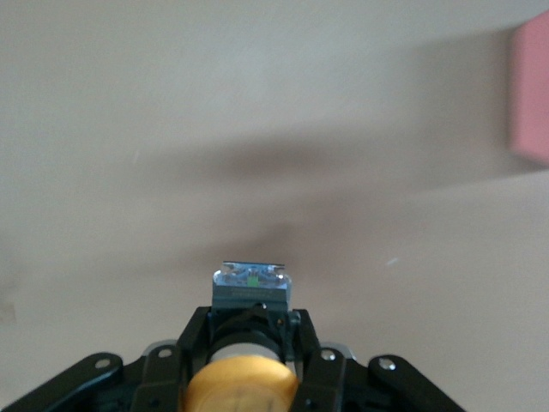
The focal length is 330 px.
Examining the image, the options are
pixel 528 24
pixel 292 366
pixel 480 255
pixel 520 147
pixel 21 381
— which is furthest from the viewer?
pixel 21 381

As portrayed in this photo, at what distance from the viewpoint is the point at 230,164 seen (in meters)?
0.266

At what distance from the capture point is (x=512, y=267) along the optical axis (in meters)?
0.291

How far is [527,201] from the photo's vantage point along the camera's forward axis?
0.275 meters

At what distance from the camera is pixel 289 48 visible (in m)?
0.244

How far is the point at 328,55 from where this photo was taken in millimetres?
246

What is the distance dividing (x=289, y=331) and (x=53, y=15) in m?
0.272

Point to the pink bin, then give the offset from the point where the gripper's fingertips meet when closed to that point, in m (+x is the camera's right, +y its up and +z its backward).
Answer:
[533, 94], offset (0.208, 0.146, -0.088)

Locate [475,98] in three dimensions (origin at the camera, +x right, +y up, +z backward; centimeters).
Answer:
(15.4, 8.4, -25.4)

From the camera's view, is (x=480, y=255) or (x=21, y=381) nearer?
(x=480, y=255)

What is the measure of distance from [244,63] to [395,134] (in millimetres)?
128

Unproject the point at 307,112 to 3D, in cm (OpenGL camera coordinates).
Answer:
(2.4, 7.3, -25.6)

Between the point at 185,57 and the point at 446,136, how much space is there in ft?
0.690

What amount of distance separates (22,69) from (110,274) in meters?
0.174

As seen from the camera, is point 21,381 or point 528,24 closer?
point 528,24

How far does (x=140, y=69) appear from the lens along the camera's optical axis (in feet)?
0.812

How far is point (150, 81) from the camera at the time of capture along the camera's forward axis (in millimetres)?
250

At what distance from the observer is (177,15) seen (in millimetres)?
238

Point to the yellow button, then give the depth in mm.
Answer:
(242, 388), 98 mm
